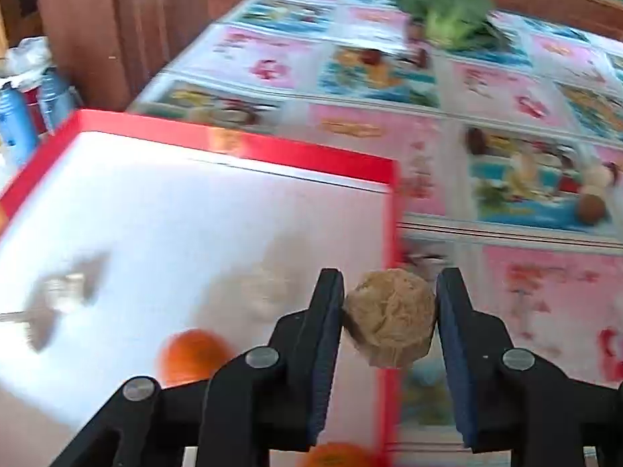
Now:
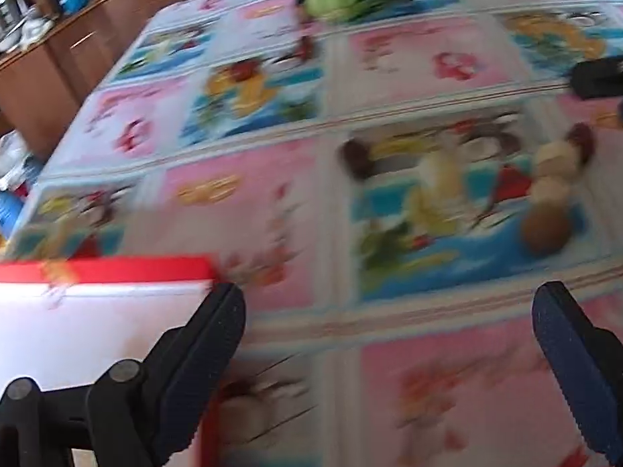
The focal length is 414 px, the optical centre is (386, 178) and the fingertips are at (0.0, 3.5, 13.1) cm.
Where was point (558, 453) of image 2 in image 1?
[599, 327]
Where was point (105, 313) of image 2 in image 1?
[273, 187]
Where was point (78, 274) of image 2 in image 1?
[252, 148]
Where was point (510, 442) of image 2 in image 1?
[573, 314]
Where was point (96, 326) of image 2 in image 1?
[261, 193]
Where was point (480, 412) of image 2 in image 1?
[556, 295]
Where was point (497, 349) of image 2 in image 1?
[564, 265]
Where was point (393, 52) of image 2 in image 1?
[487, 84]
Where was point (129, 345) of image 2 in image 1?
[303, 214]
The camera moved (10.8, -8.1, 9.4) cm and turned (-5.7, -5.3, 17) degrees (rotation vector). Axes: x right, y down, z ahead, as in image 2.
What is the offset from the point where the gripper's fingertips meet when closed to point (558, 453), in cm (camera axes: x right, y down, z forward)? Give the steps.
In image 1: (599, 327)
Lens distortion: too large to triangulate
Depth by eye: about 12.5 cm
Right of the camera: about 6.7 cm
Down from the camera: about 10.8 cm
From the fingertips = (right, down, depth) - fingertips = (6.7, 10.8, 12.5) - (0.0, 3.5, 13.1) = (6.7, 7.3, -0.6) cm
Between the fingers? no
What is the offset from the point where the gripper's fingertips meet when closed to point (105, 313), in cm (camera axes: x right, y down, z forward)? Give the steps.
In image 1: (273, 187)
Lens distortion: too large to triangulate
Depth by eye: about 19.0 cm
Right of the camera: about -16.4 cm
Down from the camera: about 7.9 cm
From the fingertips = (right, down, depth) - fingertips = (-16.4, 7.9, 19.0) - (0.0, 3.5, 13.1) = (-16.4, 4.4, 5.9) cm
Between the fingers? no
